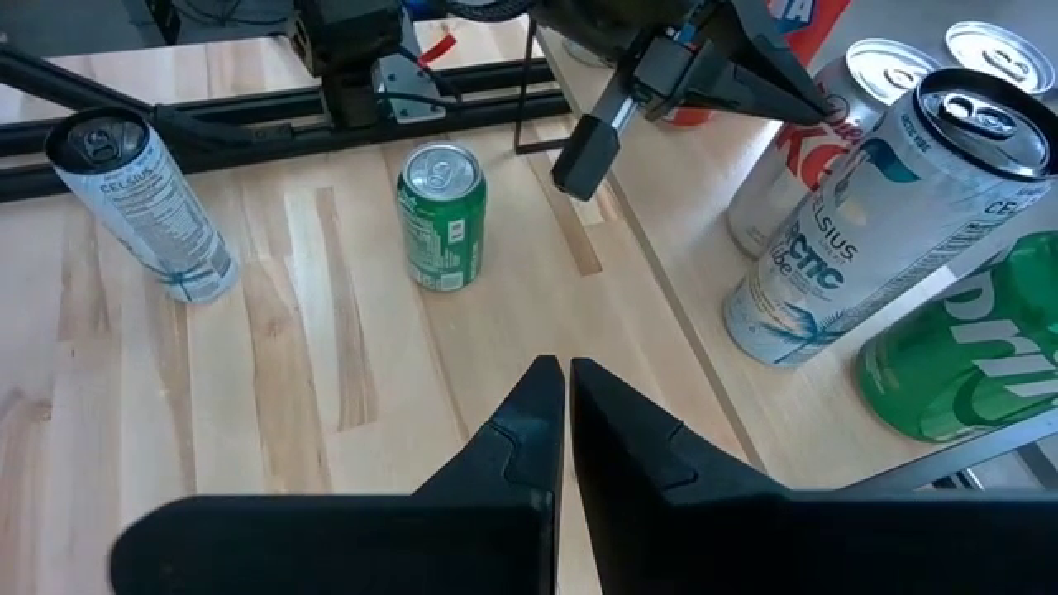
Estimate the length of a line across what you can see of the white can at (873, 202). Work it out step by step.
Physical span: about 5.4 cm
Endpoints: (841, 166), (933, 270)
Span in pixels = sqrt((933 - 841)^2 + (270 - 166)^2) = 139 px
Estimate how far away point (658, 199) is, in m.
0.356
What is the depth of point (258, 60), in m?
0.585
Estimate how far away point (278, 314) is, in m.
0.439
